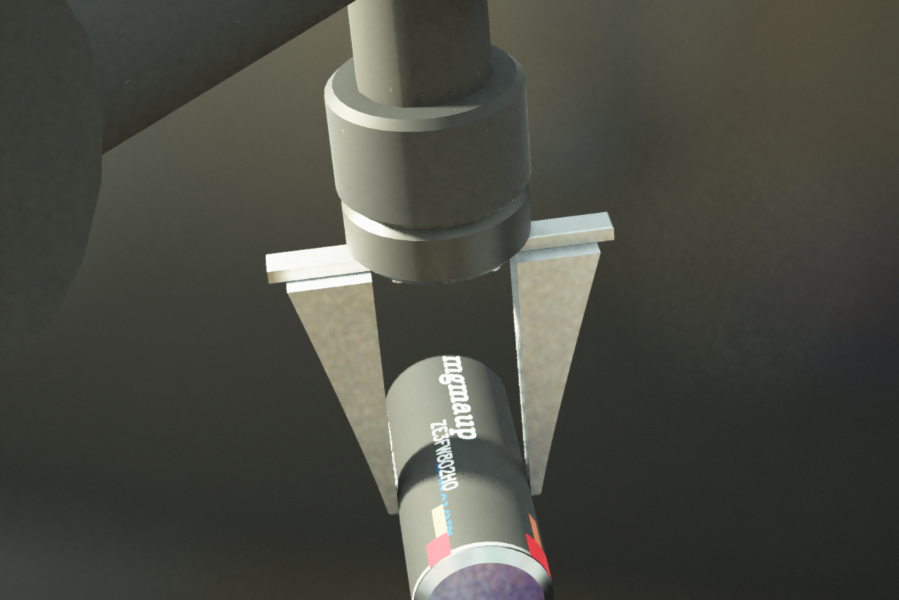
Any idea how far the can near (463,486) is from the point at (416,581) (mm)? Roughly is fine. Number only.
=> 43
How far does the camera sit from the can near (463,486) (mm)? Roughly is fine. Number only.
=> 719
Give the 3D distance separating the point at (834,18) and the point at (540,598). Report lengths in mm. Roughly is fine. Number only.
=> 316
